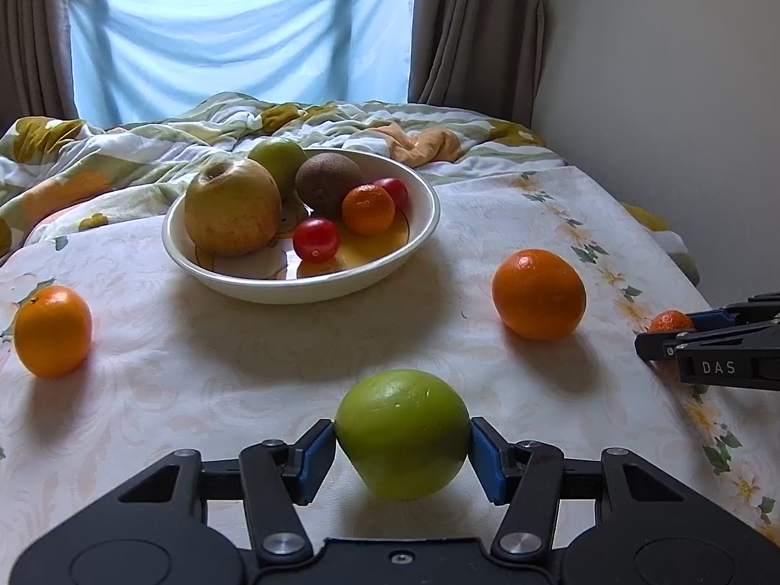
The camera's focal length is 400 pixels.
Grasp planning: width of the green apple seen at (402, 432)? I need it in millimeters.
43mm
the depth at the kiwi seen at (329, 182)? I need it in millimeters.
276mm
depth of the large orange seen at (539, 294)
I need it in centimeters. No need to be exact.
21cm
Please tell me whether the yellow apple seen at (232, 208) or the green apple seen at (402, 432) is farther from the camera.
The yellow apple
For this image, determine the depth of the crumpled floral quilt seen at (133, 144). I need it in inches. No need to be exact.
27in
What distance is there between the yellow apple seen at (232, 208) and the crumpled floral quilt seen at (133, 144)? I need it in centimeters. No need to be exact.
76cm
